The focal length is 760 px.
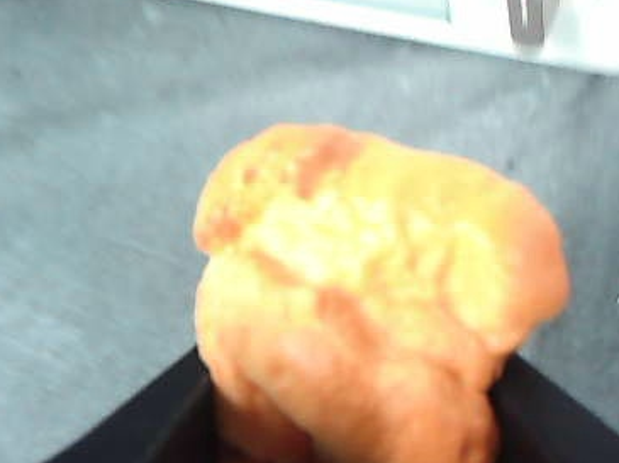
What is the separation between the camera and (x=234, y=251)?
0.094m

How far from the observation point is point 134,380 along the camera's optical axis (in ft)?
0.954

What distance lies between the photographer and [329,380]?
83 mm

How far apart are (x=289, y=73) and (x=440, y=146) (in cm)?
7.3

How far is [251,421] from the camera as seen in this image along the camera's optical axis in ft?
0.305

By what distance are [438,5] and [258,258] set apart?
0.193m

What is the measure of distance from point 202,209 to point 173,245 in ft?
0.689

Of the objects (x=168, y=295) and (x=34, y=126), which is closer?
(x=168, y=295)

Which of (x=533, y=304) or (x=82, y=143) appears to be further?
(x=82, y=143)

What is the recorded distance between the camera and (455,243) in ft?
0.291

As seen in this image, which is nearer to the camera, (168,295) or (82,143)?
(168,295)

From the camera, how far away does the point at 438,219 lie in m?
0.090

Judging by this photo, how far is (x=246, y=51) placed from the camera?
327 mm

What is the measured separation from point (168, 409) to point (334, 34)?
0.248 meters

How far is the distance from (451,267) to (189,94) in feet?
0.842

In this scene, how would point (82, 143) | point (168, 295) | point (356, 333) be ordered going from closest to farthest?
point (356, 333)
point (168, 295)
point (82, 143)

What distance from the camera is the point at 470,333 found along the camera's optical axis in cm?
8.8

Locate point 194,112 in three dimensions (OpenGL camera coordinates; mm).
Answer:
(-49, 50, -324)

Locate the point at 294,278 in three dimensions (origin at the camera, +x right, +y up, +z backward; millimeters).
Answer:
(-2, -5, -89)

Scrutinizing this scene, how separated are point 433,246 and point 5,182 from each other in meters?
0.287

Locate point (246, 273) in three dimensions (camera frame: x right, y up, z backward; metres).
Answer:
(-0.007, -0.005, -0.091)

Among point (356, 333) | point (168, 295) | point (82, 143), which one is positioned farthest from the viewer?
point (82, 143)

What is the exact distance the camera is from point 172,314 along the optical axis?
0.296m
